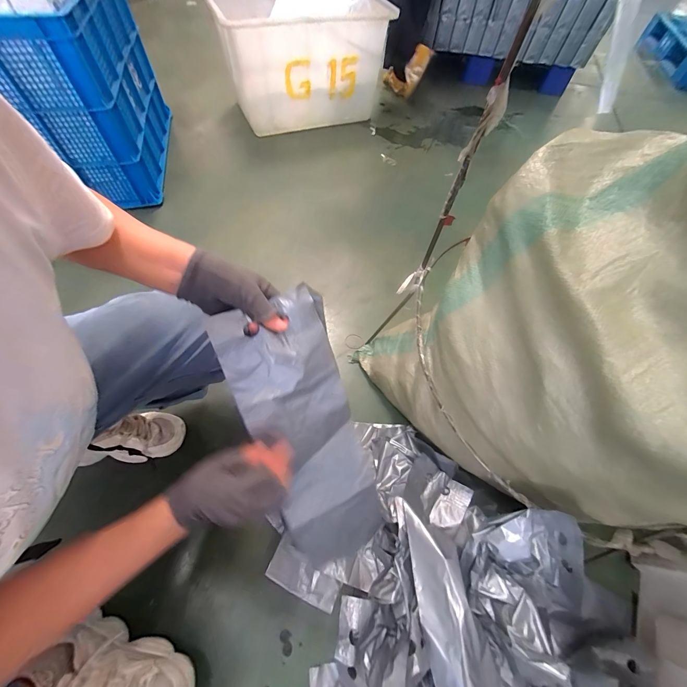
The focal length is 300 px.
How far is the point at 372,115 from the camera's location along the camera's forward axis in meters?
1.663

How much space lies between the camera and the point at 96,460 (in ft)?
2.062

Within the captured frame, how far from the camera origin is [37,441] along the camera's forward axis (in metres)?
0.239

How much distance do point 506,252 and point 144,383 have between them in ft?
1.936

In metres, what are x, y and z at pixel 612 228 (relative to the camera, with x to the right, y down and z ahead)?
(0.339, -0.145, 0.379)

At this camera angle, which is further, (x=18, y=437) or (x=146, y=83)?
(x=146, y=83)

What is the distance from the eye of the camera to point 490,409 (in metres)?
0.493

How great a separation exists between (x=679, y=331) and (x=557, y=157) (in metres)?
0.289

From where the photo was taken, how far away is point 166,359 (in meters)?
0.466

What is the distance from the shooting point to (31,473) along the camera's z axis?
236 mm

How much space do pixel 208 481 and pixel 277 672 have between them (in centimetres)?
45.4

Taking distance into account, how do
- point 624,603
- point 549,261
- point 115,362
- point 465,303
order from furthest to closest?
point 624,603 > point 465,303 > point 115,362 > point 549,261

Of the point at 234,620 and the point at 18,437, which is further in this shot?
the point at 234,620

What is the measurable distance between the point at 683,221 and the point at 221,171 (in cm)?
193.6

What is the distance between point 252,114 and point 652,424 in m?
1.760

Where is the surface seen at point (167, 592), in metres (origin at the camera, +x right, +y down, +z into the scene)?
(-0.341, 0.483, 0.583)

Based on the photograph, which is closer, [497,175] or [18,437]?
[18,437]

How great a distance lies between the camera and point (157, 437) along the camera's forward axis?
0.668 meters

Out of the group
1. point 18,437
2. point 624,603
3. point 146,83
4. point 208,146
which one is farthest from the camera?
point 208,146

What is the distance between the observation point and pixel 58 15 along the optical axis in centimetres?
74.2

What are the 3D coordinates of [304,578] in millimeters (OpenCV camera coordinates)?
(-76, 458, 586)

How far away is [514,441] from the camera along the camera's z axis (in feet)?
1.539

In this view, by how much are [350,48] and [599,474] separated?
1.807 m
